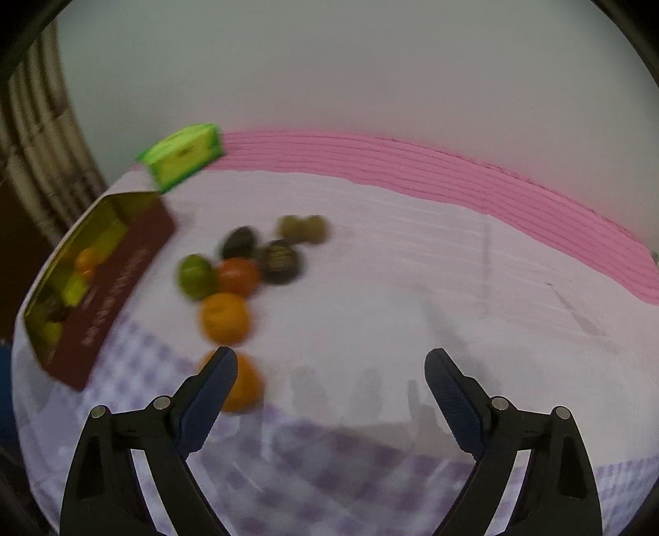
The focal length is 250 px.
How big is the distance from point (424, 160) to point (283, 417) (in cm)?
35.2

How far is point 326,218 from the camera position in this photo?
249 millimetres

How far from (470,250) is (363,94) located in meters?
0.29

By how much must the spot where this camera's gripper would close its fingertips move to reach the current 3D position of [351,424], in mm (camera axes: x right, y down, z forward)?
(11, 52, 8)

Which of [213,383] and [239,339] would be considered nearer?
[213,383]

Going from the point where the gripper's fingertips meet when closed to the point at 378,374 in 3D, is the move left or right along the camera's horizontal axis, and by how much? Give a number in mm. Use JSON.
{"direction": "right", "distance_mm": 30}

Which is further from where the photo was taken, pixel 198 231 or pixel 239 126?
pixel 239 126

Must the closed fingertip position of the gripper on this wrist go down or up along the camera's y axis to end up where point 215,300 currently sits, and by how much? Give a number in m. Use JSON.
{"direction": "up", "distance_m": 0.022}

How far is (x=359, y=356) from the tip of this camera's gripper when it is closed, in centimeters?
4.2

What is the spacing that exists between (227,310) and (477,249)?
22.3 cm

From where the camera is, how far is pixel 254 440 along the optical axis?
132 millimetres

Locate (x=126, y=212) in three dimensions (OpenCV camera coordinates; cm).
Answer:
(-30.5, -10.1, 27.7)

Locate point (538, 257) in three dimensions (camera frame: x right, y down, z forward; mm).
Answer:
(221, -24, 204)

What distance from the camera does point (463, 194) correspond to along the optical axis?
0.27m

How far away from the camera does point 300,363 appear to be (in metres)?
0.16

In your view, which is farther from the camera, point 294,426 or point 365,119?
point 365,119

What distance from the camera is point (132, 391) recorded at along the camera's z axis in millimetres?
146

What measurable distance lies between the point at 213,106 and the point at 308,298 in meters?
0.49

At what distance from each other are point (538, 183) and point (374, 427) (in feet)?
1.39

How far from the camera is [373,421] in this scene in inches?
5.41

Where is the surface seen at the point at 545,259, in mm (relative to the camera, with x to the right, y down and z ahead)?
(232, -22, 201)

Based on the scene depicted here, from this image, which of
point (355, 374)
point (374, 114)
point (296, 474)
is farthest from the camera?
point (374, 114)

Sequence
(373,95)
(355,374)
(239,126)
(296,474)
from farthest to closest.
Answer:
(239,126) → (373,95) → (355,374) → (296,474)

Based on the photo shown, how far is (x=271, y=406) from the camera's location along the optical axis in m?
0.15

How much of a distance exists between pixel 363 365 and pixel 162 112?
71.5 centimetres

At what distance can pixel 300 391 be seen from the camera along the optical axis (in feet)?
0.50

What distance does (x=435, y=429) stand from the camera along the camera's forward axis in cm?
12.9
